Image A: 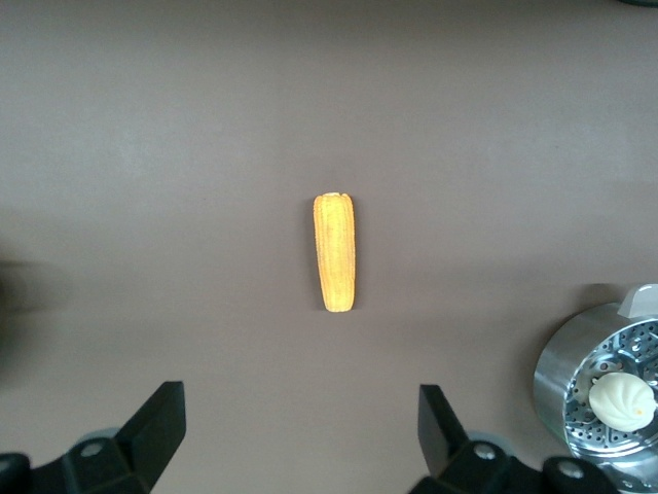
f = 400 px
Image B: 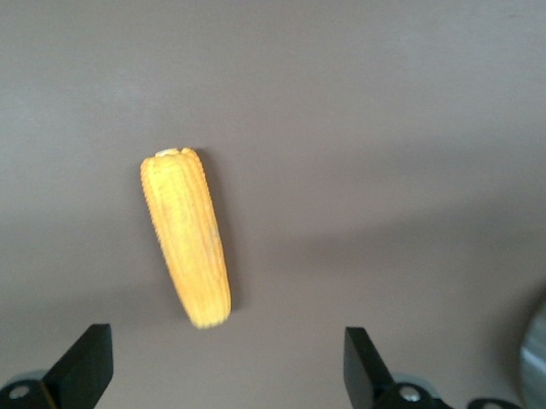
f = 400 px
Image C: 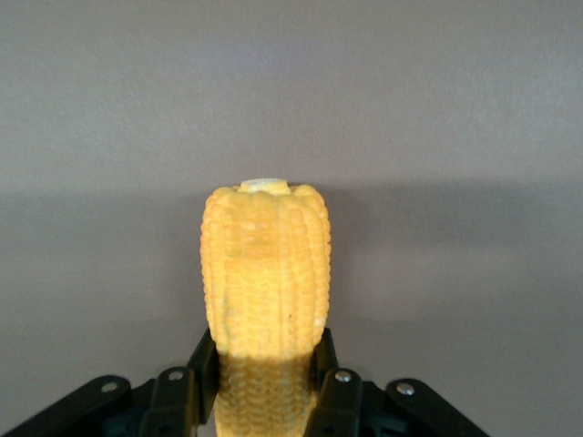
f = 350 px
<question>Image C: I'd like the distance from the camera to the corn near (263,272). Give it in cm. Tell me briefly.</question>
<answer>About 12.1cm from the camera.</answer>
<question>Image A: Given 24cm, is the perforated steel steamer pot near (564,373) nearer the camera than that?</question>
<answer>no</answer>
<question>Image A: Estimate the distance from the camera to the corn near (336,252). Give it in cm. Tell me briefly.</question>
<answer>Estimated at 50.5cm.</answer>
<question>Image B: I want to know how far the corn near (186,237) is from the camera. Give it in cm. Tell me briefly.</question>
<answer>Approximately 31.8cm.</answer>
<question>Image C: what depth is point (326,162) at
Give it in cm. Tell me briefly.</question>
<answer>Close to 16.2cm.</answer>
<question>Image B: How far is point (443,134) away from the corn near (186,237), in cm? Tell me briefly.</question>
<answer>About 24.0cm apart.</answer>
